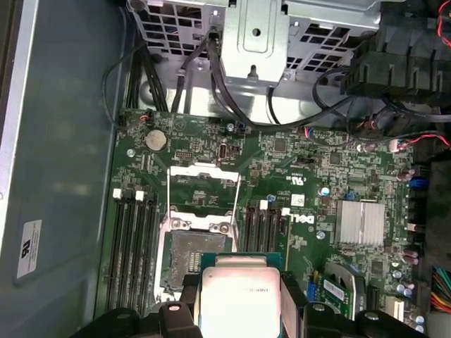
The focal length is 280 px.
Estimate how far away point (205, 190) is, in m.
0.275
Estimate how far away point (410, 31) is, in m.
0.212
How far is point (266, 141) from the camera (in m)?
0.283
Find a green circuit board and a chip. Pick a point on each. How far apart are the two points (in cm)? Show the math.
Green circuit board: at (280, 167), depth: about 28.2 cm
Chip: at (335, 156), depth: about 28.5 cm
Offset in the image plane: about 5.8 cm
Depth offset = 28.5 - 28.2 = 0.3 cm
Straight-line distance = sqrt(offset in the image plane^2 + depth offset^2) = sqrt(5.8^2 + 0.3^2) = 5.8 cm
